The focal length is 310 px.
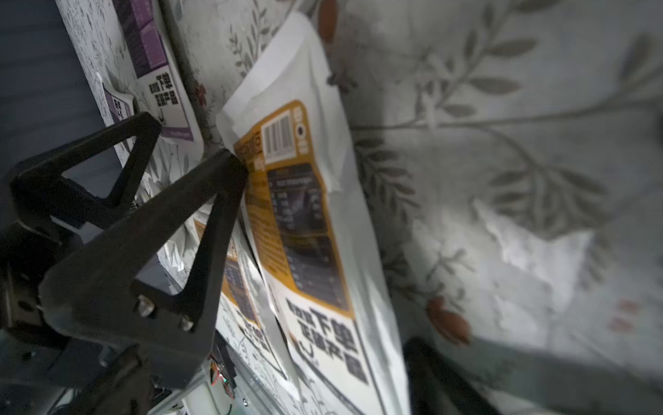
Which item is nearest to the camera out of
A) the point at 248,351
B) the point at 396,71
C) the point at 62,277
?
the point at 396,71

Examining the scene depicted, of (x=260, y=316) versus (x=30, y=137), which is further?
(x=30, y=137)

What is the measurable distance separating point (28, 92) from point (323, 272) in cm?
72.0

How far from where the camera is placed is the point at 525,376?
82 mm

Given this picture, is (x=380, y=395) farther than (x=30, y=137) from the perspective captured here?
No

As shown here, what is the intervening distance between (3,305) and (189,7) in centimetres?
14.2

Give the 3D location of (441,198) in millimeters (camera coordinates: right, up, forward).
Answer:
(25, 2, 78)

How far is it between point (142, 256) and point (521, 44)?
0.424ft

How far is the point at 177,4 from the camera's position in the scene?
0.455 feet

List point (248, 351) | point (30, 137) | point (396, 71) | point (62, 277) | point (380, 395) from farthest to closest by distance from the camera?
point (30, 137)
point (248, 351)
point (380, 395)
point (62, 277)
point (396, 71)

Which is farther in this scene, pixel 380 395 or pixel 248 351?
pixel 248 351

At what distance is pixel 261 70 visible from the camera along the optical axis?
0.355 ft

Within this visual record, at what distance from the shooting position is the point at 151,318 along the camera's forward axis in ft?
0.387

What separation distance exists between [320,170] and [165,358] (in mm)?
98

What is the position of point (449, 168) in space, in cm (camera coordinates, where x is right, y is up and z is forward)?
(2.6, 0.9, 7.4)

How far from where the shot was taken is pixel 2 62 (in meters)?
0.466

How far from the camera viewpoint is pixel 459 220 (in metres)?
0.078

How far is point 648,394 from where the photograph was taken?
2.58 inches

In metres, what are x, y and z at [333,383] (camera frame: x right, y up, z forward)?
(-0.001, -0.080, 0.160)

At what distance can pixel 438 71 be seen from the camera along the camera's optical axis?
6.7cm

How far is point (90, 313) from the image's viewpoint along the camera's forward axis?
0.319 ft

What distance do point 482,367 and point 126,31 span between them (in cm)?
23.7
